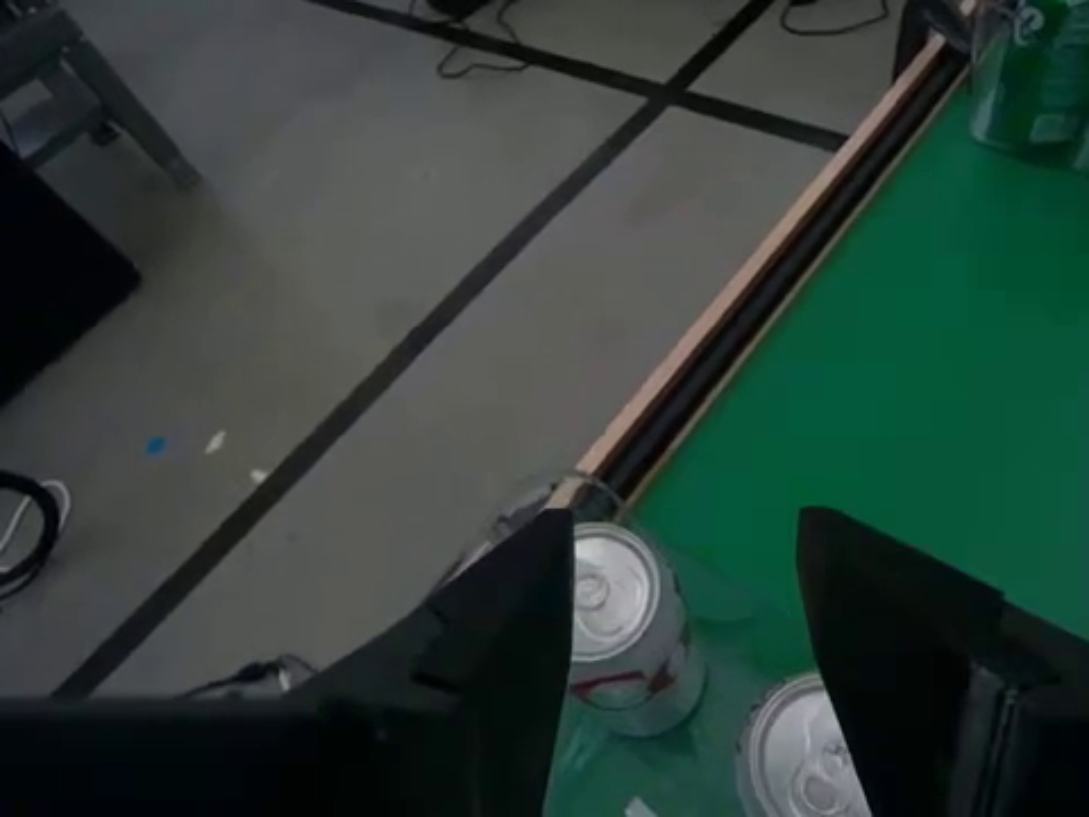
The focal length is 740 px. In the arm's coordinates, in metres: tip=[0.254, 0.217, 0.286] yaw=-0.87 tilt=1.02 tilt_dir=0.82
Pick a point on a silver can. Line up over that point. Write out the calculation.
Silver can: pixel (638, 670)
Where the gripper would land: (741, 780)
Error right in the picture ≈ -0.033 m
Error up in the picture ≈ 0.038 m
Picture right, in the arm's axes = (cos(yaw), sin(yaw)) = (cos(-0.87), sin(-0.87)) = (0.645, -0.764)
Picture up, in the arm's axes = (-sin(yaw), cos(yaw)) = (0.764, 0.645)
Move = error right × picture right + error up × picture up = -0.033 × (0.645, -0.764) + 0.038 × (0.764, 0.645) = (0.008, 0.050) m
New position = tip + move = (0.254, 0.217) + (0.008, 0.050) = (0.262, 0.267) m
Length of the move = √(0.008² + 0.050²) = 0.051 m
Already lined up (within 0.02 m)? 0.051 ≥ 0.02, so no
